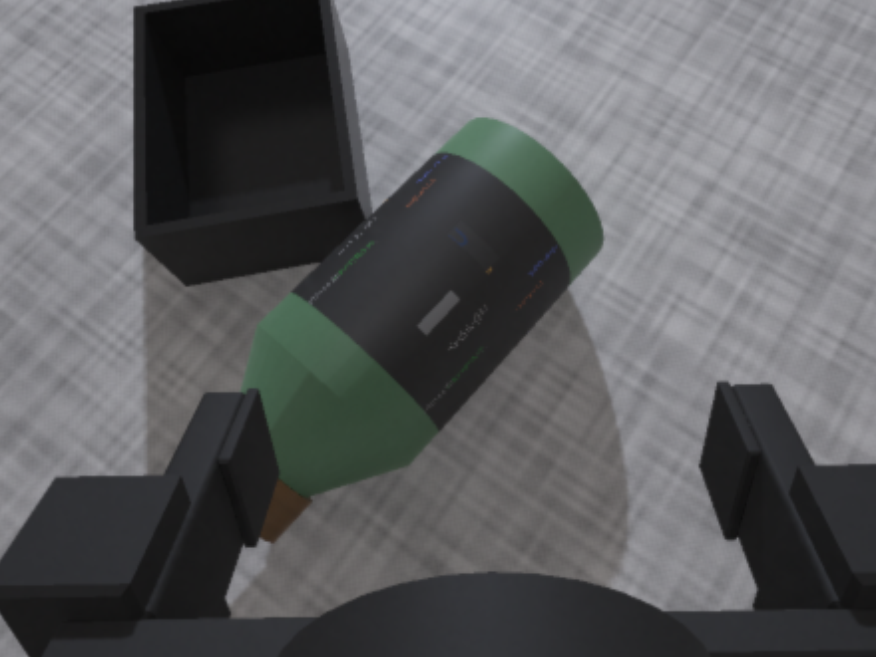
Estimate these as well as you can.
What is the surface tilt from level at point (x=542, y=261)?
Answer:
About 53 degrees
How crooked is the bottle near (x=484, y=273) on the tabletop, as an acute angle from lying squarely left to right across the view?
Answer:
About 48 degrees
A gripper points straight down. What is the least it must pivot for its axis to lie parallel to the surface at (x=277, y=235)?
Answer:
About 0 degrees
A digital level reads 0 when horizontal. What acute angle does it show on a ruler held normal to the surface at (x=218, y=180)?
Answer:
About 90 degrees
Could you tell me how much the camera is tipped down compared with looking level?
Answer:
About 70 degrees
